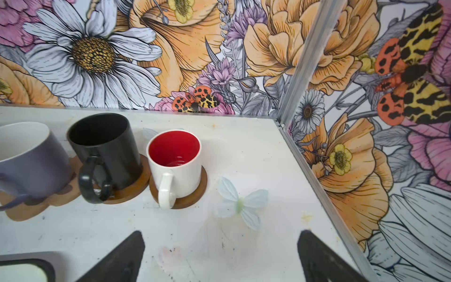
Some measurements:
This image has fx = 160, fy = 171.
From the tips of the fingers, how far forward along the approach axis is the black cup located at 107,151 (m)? 0.139 meters along the approach axis.
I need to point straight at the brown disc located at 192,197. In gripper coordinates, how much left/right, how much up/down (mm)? To line the gripper up with the brown disc located at 192,197 in its own frame, it should move 47 millimeters left and 113 millimeters down.
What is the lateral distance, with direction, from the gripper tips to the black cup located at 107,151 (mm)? Probably 158 millimeters left.
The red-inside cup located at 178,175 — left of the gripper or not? Yep.
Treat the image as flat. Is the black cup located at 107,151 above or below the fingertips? In the image, the black cup located at 107,151 is above the fingertips.
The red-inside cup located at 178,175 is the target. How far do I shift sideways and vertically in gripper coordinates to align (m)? To line the gripper up with the red-inside cup located at 178,175 in its own frame, it should move 0.060 meters left and 0.050 meters down.
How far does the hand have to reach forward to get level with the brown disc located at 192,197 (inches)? About 6.1 inches along the axis.
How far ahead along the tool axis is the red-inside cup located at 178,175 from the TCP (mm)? Approximately 130 millimeters.
